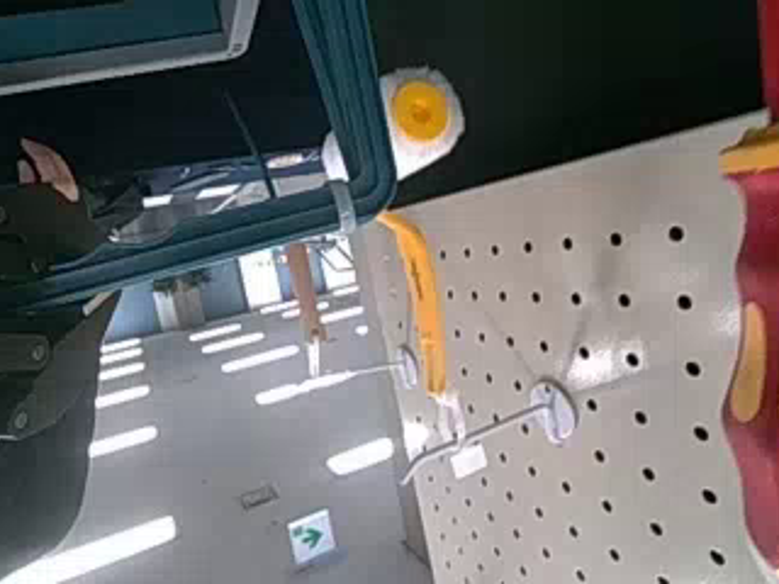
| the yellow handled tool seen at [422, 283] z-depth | 27.5 centimetres |
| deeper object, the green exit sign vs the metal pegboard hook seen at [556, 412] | the green exit sign |
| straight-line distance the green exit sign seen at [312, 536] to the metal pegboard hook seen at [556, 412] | 278.1 centimetres |
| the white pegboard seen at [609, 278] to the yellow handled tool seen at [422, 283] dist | 8.9 centimetres |
